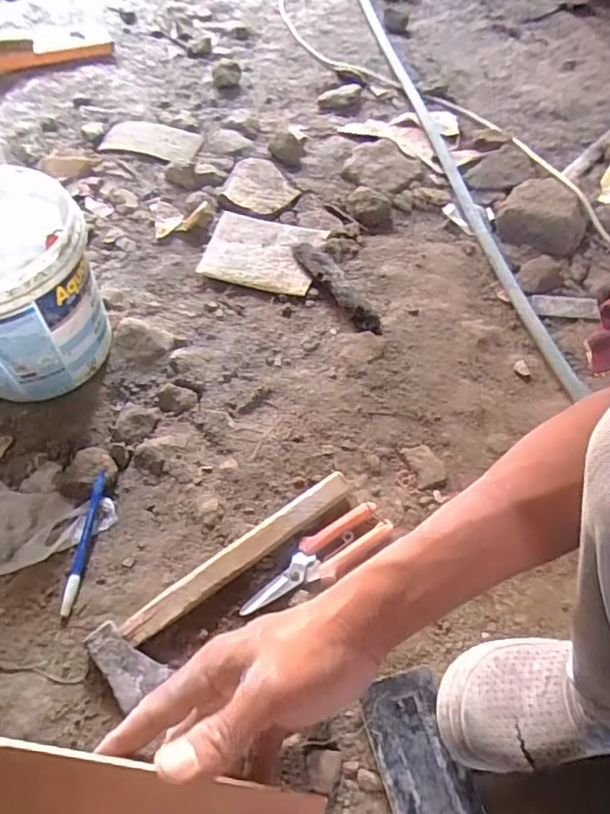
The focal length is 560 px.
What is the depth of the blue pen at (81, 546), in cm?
57.3
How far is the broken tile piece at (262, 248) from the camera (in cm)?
81.2
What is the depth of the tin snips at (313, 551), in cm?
57.4
